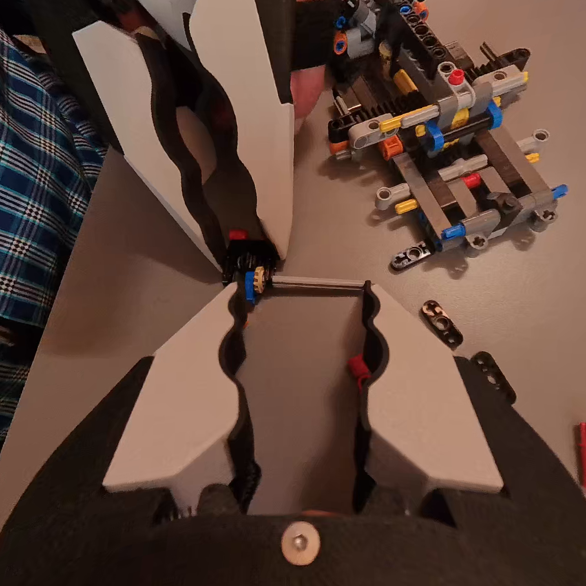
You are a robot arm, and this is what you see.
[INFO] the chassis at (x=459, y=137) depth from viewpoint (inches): 6
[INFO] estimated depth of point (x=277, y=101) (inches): 5
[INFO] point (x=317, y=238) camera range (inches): 7
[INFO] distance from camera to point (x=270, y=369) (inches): 6
